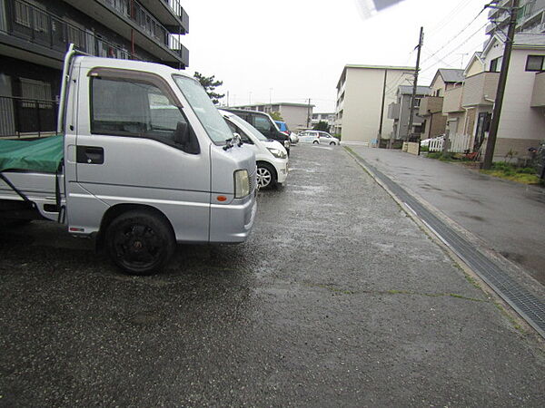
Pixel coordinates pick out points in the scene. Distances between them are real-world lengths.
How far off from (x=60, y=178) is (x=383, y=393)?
3534 millimetres

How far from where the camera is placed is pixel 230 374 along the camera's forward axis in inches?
100

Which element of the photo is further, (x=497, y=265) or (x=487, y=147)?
(x=487, y=147)

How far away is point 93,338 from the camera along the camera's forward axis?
285cm

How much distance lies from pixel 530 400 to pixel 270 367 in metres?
1.72

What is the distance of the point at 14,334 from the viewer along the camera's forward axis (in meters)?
2.84

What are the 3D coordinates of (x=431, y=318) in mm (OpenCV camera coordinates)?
(1477, 1064, 3467)

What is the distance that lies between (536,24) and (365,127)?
964 inches

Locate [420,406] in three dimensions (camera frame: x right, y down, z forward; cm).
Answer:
(92, 127, 234)

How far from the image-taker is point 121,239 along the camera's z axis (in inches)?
152

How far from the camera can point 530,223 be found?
7449 millimetres

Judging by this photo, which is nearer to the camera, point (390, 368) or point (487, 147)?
point (390, 368)

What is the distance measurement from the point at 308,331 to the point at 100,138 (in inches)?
105

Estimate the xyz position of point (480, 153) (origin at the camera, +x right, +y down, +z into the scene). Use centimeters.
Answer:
(1180, -285, 2119)

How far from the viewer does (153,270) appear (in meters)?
3.93

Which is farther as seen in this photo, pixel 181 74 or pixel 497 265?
pixel 497 265

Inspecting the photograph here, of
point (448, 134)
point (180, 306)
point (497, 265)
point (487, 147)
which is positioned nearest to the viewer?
point (180, 306)

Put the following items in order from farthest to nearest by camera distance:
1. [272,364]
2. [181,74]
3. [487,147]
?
[487,147] > [181,74] > [272,364]

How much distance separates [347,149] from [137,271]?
2709cm

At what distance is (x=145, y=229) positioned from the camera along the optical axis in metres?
3.85

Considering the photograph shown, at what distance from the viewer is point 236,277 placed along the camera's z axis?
4102 mm

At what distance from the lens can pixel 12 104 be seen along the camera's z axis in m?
12.1

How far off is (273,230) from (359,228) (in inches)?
59.2
